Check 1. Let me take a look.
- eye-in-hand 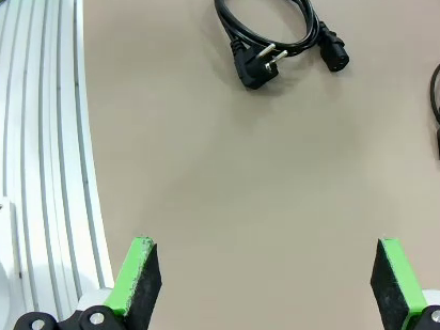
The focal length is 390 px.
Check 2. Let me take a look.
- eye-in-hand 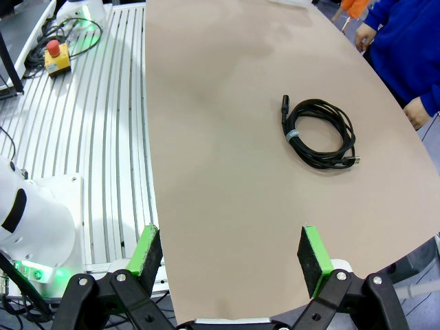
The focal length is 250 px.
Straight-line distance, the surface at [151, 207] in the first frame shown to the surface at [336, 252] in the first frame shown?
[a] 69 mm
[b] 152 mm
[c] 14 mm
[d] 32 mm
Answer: [b]
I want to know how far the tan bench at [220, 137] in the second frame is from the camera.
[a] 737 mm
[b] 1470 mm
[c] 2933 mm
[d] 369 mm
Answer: [d]
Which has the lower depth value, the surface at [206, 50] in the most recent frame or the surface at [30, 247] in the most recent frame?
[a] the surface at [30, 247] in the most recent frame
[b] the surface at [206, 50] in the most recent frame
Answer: [a]
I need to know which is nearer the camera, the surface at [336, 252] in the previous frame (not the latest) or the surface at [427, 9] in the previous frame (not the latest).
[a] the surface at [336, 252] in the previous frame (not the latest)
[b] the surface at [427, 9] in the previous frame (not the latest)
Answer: [a]
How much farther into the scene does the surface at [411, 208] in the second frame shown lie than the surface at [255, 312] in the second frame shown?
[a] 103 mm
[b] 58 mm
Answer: [a]
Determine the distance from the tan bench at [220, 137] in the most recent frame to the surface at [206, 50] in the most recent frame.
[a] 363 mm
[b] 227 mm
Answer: [b]
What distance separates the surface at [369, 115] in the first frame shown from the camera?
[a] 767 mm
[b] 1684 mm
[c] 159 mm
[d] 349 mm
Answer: [d]
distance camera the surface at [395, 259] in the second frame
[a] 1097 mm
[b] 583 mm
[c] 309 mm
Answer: [c]
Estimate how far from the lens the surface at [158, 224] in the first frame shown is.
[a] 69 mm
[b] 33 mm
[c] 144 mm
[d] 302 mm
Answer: [d]
